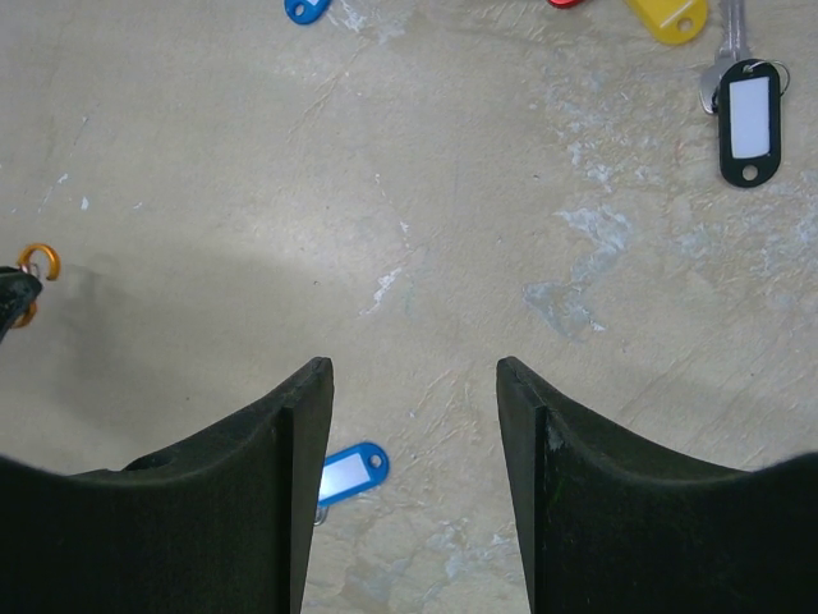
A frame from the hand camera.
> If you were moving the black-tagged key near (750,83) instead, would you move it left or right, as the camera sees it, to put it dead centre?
left
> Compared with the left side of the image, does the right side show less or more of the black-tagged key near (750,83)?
more
